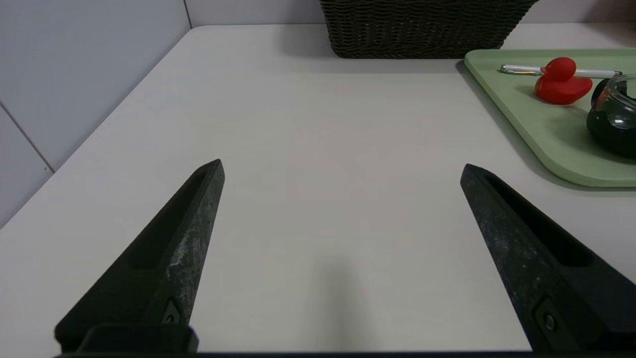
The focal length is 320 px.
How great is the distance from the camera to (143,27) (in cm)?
43.0

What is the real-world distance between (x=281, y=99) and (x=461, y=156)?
0.203 metres

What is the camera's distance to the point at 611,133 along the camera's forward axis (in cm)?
26.8

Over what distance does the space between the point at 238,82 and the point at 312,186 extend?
21.8 centimetres

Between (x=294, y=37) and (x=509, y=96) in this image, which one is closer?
(x=509, y=96)

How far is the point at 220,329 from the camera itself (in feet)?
0.578

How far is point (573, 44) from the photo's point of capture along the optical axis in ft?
1.587

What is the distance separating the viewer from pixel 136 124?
13.32 inches

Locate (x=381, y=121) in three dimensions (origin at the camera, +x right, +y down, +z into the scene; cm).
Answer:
(6.6, -6.2, 33.2)

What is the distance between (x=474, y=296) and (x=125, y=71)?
0.434 meters

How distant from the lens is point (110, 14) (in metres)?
0.362

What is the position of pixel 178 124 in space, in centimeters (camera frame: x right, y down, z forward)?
(-14.6, -5.9, 33.5)

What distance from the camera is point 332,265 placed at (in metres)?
0.206

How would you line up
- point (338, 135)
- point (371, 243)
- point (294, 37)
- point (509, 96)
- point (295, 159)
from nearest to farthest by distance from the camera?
1. point (371, 243)
2. point (295, 159)
3. point (338, 135)
4. point (509, 96)
5. point (294, 37)

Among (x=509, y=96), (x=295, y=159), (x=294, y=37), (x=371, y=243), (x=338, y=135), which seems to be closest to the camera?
(x=371, y=243)

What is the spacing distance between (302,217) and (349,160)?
7.6 centimetres

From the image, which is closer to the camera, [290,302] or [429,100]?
[290,302]

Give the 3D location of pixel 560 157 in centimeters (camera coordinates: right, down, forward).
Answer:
(21.4, -2.0, 27.9)

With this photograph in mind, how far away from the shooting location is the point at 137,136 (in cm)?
31.9

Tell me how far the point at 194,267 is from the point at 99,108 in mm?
341

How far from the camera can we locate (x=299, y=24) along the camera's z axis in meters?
0.577

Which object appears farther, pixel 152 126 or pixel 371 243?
pixel 152 126

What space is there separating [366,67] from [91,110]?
0.328 metres
